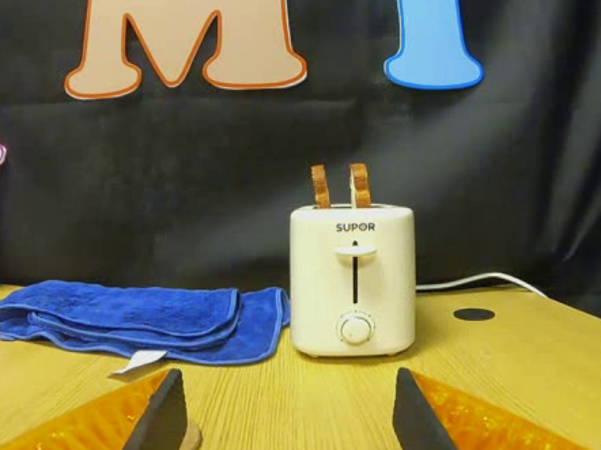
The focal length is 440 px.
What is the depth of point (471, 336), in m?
0.46
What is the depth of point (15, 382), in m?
0.31
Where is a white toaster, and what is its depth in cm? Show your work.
Location: (352, 242)
Endpoints: (290, 280), (414, 280)
Size in pixels = 414 - 290 = 124 px
Real size ≈ 12.5 cm
Distance from the camera = focal length · real size / size in pixels = 440 · 12.5 / 124 = 44.4 cm
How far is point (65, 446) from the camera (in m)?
0.08
